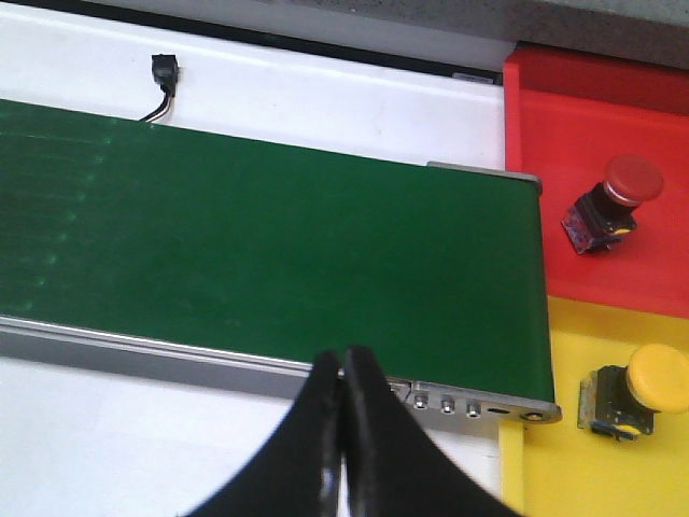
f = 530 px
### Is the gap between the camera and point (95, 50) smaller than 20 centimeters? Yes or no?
no

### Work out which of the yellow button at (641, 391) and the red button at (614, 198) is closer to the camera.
the yellow button

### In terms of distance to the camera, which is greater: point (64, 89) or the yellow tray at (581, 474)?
point (64, 89)

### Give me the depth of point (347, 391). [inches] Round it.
4 inches

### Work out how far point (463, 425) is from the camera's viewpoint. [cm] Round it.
33 centimeters

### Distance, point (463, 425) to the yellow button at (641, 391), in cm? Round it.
10 centimeters

